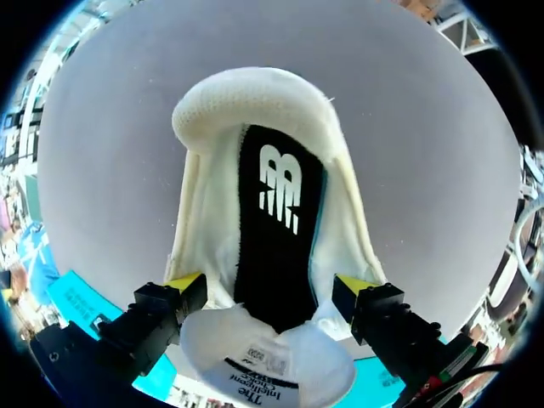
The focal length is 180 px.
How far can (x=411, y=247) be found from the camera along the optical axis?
6.54 inches

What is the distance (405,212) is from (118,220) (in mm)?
357

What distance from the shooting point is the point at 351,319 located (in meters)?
0.069

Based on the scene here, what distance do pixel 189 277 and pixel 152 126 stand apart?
0.529 ft

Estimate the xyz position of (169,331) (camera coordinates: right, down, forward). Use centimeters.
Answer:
(-4.3, 5.2, 5.4)

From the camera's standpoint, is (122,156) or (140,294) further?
(122,156)

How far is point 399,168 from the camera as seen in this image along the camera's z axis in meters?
0.144

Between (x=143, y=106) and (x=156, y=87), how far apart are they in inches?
1.07

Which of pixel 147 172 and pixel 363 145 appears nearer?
pixel 363 145

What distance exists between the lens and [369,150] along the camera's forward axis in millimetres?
142

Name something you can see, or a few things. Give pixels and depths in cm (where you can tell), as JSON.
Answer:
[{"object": "shoe", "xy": [256, 170]}, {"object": "white tongue", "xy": [268, 361]}, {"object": "black insole", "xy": [280, 221], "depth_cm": 13.6}]

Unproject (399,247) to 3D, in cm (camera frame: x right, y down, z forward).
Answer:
(15.0, 4.6, 16.7)

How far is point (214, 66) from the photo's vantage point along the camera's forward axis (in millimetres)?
128

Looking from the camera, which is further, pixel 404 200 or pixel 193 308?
pixel 404 200

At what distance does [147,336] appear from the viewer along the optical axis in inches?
1.52

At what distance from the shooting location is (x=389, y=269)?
175 millimetres

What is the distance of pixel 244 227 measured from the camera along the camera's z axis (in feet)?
0.400

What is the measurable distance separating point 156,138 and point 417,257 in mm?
340
